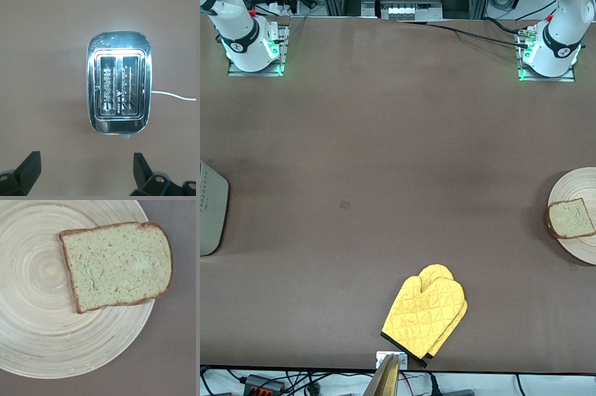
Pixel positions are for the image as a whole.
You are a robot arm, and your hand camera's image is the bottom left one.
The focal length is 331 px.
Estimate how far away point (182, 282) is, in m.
0.516
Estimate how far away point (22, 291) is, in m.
0.475
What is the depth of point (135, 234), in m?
0.433
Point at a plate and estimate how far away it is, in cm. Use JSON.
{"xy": [7, 271], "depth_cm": 46.3}
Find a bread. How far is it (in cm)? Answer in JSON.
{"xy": [118, 266], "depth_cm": 45.0}
